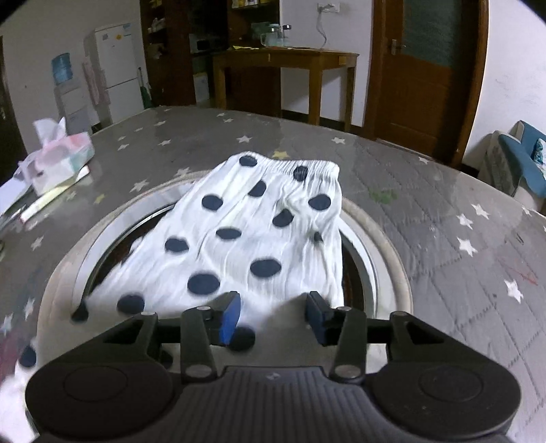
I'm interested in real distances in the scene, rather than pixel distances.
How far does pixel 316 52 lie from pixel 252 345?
138.0cm

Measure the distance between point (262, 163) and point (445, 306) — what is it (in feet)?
0.742

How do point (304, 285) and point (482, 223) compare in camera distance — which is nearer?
point (304, 285)

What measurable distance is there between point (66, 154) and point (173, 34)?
345.8cm

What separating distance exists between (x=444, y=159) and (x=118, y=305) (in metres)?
2.414

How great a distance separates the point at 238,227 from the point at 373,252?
120mm

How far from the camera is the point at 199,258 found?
19.6cm

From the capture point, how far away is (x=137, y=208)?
0.845ft

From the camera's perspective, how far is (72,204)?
0.269 metres

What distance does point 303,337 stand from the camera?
148 millimetres

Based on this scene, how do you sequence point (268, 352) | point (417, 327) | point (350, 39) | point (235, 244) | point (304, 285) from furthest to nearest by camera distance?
1. point (350, 39)
2. point (235, 244)
3. point (304, 285)
4. point (268, 352)
5. point (417, 327)

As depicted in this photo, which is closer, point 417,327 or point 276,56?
point 417,327

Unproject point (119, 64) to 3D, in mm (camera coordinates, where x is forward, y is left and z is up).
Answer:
(2115, 1876, 2099)

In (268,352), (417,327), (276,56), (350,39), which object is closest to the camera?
(417,327)

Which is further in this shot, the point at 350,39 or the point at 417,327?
the point at 350,39

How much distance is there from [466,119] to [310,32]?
1.416 metres

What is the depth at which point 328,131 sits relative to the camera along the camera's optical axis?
399 mm

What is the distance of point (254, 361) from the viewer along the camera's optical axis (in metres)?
0.136

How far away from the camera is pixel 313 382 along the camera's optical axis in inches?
1.99

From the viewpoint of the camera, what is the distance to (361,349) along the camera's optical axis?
0.064 meters

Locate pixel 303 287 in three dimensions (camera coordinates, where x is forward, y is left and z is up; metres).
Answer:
(0.172, -0.021, -0.035)

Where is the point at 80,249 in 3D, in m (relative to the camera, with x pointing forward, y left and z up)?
(0.209, 0.203, -0.014)

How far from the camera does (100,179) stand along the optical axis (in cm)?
31.2
